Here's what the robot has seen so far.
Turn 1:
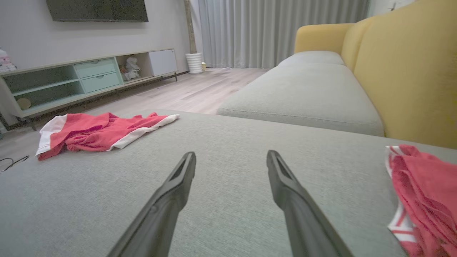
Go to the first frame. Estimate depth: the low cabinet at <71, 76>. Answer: Approx. 5.6 feet
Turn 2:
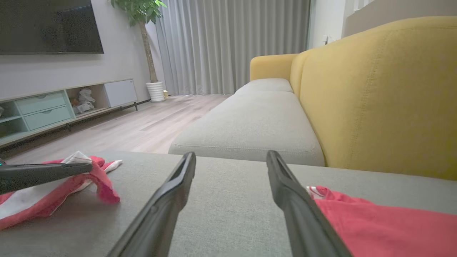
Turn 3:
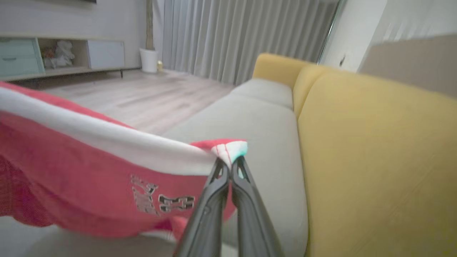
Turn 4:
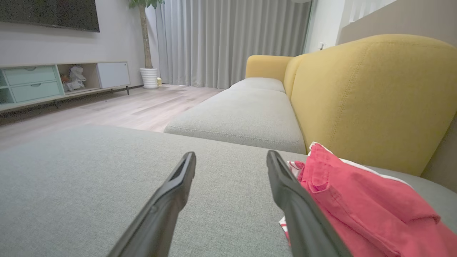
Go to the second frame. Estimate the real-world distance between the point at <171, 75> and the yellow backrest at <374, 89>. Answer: Approx. 13.7 feet
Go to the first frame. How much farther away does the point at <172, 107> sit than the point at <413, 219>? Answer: Approx. 5.3 feet
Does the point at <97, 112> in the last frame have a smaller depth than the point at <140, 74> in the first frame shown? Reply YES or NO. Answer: YES
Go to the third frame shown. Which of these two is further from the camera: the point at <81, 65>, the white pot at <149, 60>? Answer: The white pot at <149, 60>
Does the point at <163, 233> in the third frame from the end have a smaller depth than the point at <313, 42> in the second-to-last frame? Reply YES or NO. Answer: YES
